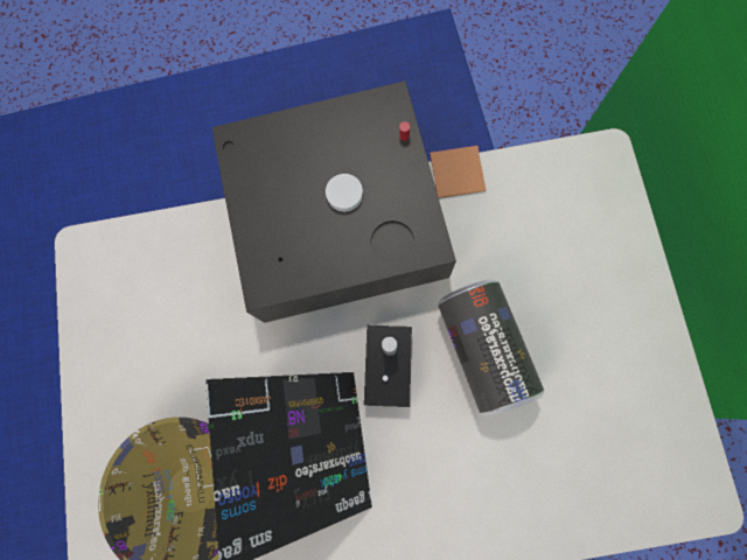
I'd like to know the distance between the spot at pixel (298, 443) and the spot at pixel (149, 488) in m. 0.183
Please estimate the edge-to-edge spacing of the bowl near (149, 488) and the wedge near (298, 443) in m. 0.009
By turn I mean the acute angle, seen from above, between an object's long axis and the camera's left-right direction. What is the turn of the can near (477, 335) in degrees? 70
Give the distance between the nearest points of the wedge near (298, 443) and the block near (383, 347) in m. 0.007
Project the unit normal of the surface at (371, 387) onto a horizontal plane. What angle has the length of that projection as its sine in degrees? 0
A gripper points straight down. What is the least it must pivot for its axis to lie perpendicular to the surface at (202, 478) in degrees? 0
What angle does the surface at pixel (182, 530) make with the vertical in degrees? 47
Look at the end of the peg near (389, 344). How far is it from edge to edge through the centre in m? 0.014
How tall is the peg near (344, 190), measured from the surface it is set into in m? 0.009
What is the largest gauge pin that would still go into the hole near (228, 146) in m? 0.012
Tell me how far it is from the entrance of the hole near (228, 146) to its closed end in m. 0.003
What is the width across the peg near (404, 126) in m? 0.010
